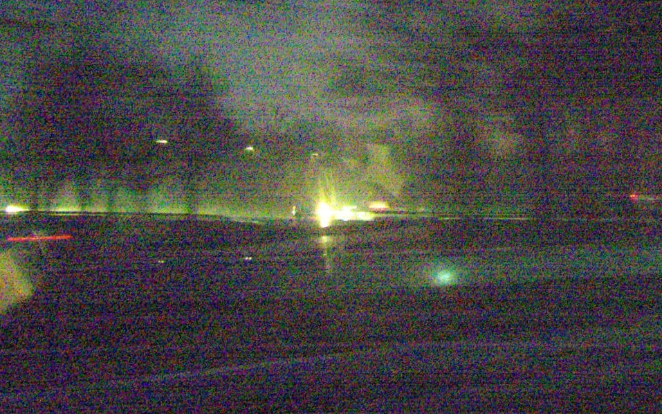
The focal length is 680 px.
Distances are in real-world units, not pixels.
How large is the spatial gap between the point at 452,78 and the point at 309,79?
3.73m

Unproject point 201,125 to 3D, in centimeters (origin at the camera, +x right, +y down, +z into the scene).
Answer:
(-662, -415, 3737)

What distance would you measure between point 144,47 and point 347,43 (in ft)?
33.2

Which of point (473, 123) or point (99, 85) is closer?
point (99, 85)

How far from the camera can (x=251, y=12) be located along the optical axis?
9.94 m

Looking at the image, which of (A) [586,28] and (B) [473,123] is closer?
(A) [586,28]

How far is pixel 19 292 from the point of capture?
1156 cm

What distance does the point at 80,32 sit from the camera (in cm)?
807

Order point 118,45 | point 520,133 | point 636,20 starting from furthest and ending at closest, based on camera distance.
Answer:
1. point 520,133
2. point 636,20
3. point 118,45

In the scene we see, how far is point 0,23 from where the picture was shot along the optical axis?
8.49 m

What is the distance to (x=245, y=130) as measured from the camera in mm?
41658

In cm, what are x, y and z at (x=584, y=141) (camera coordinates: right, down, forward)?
(978, -242, 2512)

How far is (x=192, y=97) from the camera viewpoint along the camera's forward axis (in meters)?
37.5

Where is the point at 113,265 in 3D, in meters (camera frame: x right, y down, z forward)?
(-0.83, 0.22, 2.87)

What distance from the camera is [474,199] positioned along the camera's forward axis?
16.8m

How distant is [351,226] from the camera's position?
23766 mm

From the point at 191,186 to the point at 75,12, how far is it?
46.8 meters

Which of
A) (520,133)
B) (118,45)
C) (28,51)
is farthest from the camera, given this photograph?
(520,133)

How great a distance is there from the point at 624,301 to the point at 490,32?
21.1 feet

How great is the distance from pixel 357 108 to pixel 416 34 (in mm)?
3799

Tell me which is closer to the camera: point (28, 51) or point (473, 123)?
point (28, 51)

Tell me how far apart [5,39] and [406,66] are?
7.80 metres

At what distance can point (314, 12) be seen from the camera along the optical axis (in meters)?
8.22
